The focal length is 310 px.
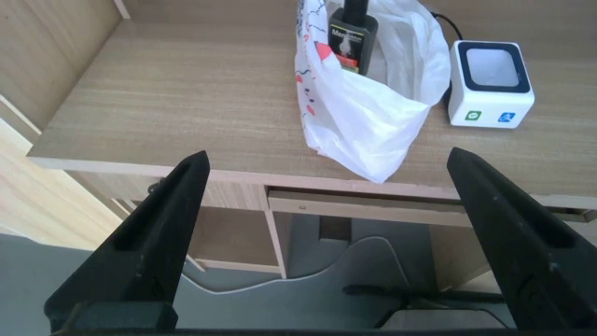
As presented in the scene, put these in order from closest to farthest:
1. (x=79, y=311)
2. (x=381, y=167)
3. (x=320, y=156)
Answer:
(x=79, y=311) < (x=381, y=167) < (x=320, y=156)

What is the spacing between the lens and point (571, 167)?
37.9 cm

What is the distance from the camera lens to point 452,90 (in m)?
0.40

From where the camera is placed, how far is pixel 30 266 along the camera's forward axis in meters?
1.02

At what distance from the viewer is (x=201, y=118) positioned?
42.4 cm

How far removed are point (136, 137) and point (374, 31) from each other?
0.34 m

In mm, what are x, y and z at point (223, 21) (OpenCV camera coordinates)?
(-125, -273, 549)

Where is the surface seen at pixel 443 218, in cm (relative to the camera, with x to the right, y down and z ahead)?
(22.2, 6.5, 45.6)

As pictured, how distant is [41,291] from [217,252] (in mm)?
595

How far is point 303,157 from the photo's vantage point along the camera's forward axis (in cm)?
38.6

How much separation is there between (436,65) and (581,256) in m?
0.34

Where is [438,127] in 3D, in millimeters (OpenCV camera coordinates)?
(196, -64, 414)

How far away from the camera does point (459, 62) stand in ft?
1.29

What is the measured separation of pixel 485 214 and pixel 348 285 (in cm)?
89.8

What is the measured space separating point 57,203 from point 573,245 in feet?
2.58

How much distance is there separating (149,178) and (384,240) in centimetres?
78.6

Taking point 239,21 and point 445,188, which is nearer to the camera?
point 445,188

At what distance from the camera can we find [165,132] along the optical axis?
41.1 centimetres

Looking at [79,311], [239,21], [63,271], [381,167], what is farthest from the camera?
[63,271]

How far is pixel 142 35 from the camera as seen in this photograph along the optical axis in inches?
20.83

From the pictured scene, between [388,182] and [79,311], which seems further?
[388,182]

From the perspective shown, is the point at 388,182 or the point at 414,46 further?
the point at 414,46

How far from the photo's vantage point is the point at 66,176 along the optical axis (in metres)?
0.52
